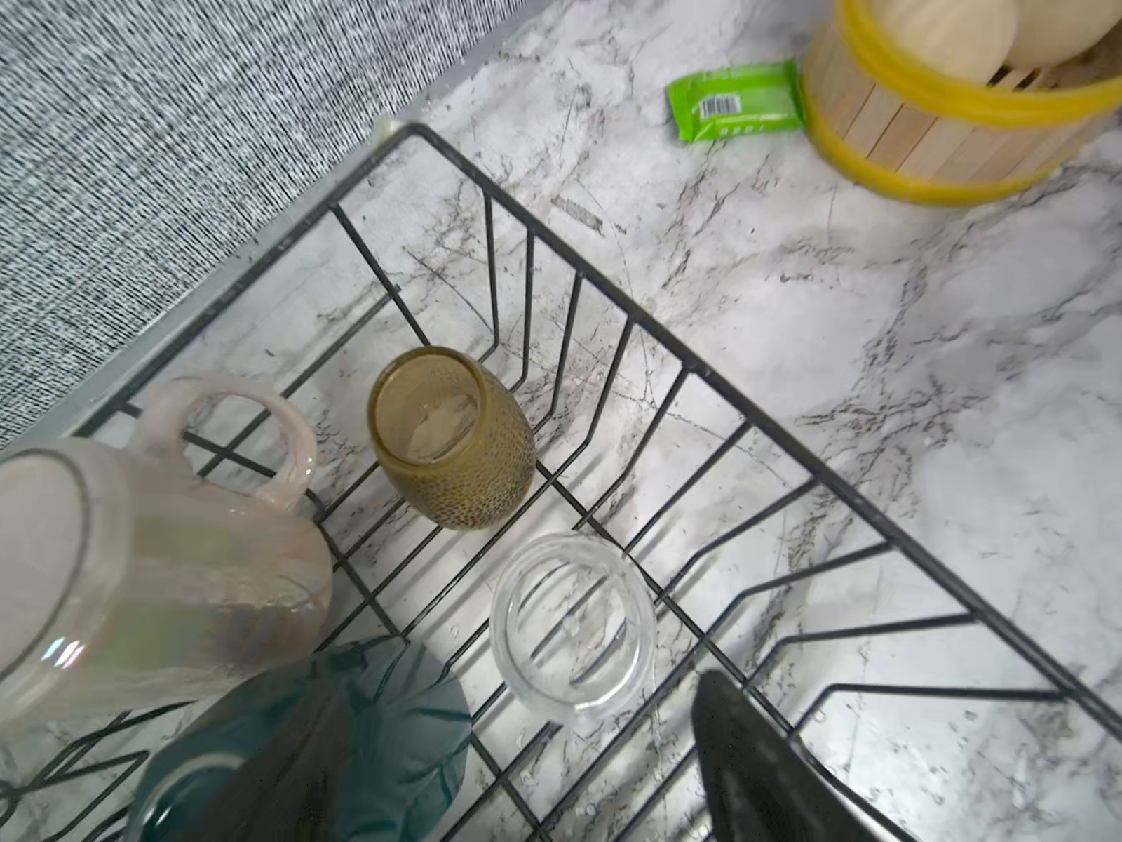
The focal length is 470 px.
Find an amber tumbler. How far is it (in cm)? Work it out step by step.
Pixel: (451, 433)
Opposite edges: (393, 484), (507, 391)
Apparent size = √((507 − 393)² + (484 − 391)²) = 147 px
Actual size ≈ 5.4 cm
Depth = focal length × actual size / apparent size = 470 × 5.4 / 147 = 17.3 cm
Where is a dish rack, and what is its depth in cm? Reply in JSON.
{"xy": [563, 492], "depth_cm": 24.2}
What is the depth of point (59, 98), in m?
0.253
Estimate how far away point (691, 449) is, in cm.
25.1
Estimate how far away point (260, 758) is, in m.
0.077
